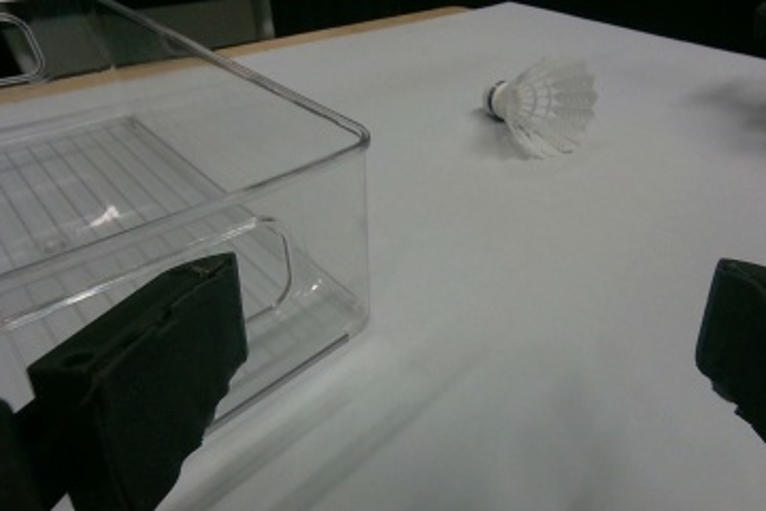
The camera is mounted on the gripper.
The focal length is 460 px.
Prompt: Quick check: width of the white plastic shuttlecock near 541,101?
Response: 5.6 centimetres

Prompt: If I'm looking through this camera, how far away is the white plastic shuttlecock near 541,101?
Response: 30.4 centimetres

